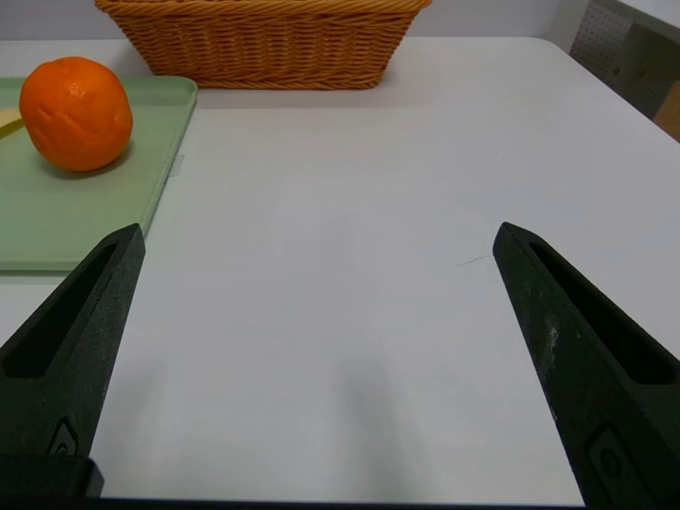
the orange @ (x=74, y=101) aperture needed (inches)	2.7
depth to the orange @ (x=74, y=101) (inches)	11.6
